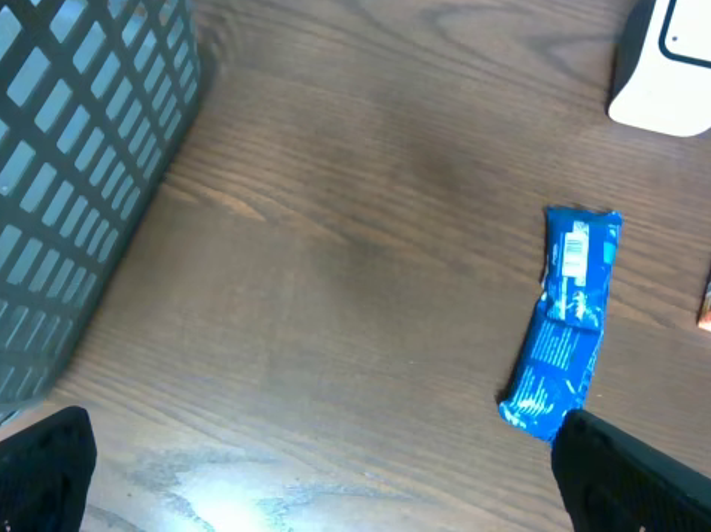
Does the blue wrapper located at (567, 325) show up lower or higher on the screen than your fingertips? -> The blue wrapper located at (567, 325) is higher in the image.
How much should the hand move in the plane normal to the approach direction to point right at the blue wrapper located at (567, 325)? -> It's 0.192 meters to the right and 0.136 meters down in the gripper's frame.
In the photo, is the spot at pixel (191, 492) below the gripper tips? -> Yes.
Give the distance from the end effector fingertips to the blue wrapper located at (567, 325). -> It measures 0.341 meters.
